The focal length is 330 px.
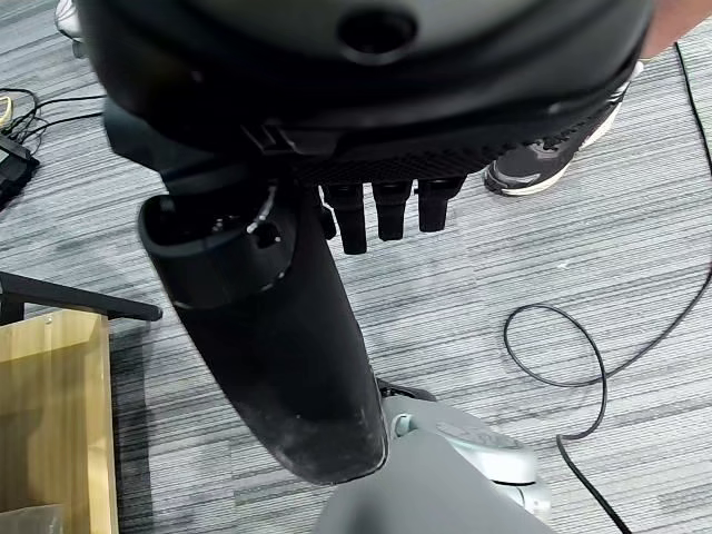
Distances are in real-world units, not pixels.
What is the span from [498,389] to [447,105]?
54.1 centimetres

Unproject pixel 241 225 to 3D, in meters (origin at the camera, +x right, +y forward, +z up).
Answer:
(-0.021, 0.062, 0.009)

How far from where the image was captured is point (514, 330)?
52.5cm

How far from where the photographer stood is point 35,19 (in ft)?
2.85

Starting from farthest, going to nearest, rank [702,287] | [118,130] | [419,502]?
[702,287] > [419,502] > [118,130]

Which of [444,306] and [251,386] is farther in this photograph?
[444,306]

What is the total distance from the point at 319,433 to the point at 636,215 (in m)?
0.65

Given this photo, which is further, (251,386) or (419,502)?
(419,502)

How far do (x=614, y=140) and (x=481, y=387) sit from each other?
470 millimetres

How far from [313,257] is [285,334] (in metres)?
0.02

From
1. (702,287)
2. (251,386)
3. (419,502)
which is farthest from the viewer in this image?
(702,287)

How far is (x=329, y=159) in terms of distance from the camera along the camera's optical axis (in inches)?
2.33

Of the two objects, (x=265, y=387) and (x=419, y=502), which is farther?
(x=419, y=502)

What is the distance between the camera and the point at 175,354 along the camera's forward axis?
587 millimetres

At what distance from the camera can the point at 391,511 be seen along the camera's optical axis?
0.15 metres

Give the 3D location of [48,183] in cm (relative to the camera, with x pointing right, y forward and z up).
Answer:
(-66.9, 72.5, 20.1)

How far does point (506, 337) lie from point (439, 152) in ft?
1.73

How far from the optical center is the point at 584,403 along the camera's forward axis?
0.49 metres

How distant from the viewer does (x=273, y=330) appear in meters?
0.07

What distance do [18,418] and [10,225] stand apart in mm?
439

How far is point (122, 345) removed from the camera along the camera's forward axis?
60.2cm

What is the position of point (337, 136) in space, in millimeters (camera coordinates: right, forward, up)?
(-3, 54, 22)

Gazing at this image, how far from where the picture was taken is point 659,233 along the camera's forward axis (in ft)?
1.71
